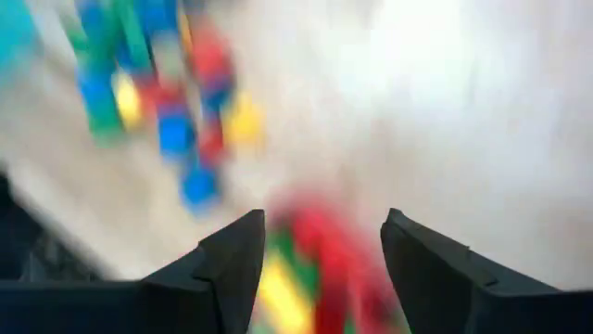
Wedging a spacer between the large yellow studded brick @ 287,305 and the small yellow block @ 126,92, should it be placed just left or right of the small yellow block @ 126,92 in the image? right
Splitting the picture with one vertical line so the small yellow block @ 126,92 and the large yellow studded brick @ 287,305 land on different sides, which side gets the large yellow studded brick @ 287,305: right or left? right
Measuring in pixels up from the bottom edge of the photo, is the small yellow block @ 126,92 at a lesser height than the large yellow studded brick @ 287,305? no
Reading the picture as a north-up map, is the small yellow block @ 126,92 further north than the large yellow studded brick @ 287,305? yes
